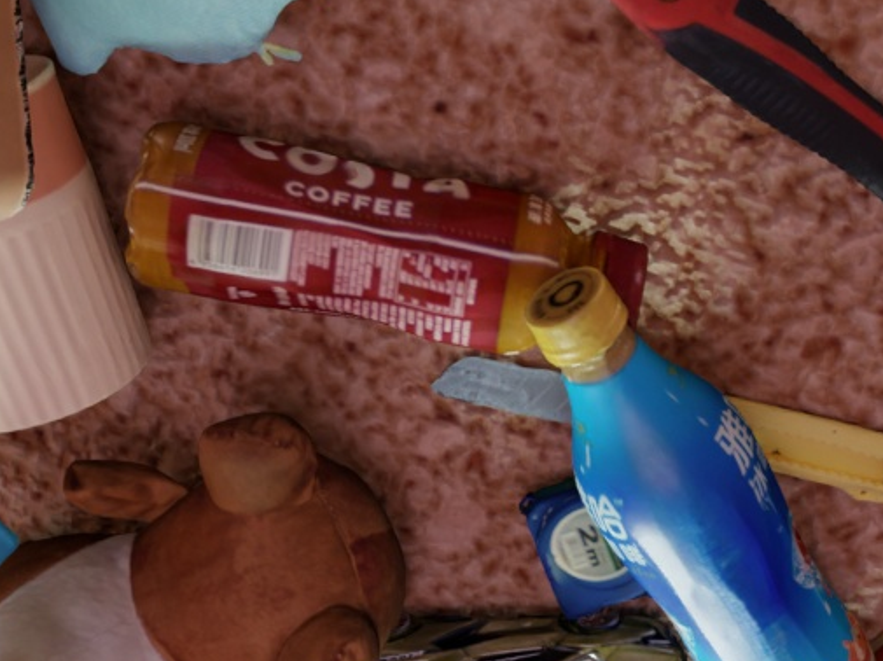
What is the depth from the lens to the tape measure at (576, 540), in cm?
63.1
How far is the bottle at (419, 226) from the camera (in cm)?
55.9
